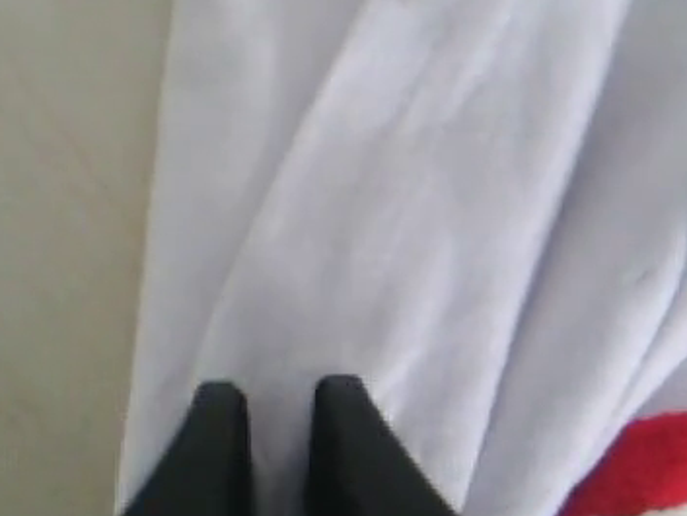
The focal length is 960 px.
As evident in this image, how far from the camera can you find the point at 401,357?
5.03 inches

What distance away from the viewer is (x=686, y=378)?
0.462 feet

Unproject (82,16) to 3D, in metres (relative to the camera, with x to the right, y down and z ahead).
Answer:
(-0.039, -0.036, 0.140)

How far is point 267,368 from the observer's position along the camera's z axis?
4.99 inches

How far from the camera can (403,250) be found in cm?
13.0

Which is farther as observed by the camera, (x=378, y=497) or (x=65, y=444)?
(x=65, y=444)

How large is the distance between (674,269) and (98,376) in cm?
8.0

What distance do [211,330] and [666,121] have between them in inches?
2.72

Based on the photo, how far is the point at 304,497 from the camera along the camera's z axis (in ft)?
0.408

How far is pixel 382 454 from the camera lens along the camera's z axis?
98 millimetres

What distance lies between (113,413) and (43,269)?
0.023 m

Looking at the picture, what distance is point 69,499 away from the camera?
0.446ft

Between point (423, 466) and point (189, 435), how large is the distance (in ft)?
0.128

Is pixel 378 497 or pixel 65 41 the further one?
pixel 65 41

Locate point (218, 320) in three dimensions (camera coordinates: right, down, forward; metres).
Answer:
(-0.017, 0.008, 0.129)

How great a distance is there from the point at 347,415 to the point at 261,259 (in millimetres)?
31

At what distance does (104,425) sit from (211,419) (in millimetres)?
40

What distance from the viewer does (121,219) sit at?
13.8 cm

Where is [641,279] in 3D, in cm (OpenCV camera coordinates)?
(3.9, 0.3, 13.0)

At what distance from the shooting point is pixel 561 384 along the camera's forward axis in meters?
0.130

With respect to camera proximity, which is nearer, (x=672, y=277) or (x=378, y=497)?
(x=378, y=497)
